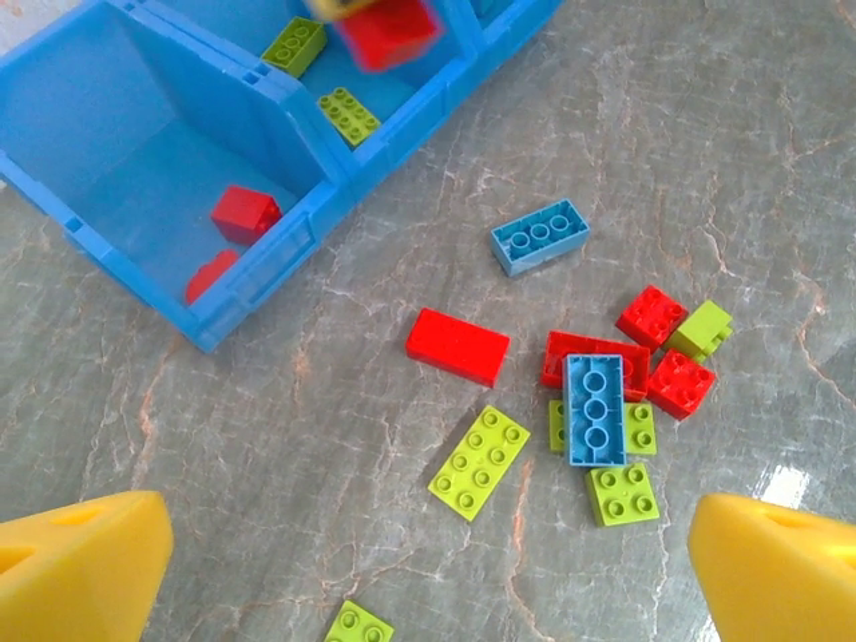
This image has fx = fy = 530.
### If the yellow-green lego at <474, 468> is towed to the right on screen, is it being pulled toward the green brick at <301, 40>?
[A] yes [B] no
B

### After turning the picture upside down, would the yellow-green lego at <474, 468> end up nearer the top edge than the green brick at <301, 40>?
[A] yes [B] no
A

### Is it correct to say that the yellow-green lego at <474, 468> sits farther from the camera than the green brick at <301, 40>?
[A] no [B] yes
A

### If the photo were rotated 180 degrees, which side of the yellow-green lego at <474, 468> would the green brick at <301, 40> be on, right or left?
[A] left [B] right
B

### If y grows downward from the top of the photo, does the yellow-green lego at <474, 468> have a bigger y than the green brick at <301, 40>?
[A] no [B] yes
B

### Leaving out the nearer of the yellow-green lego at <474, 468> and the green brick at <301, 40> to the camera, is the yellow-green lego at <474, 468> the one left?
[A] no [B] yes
A

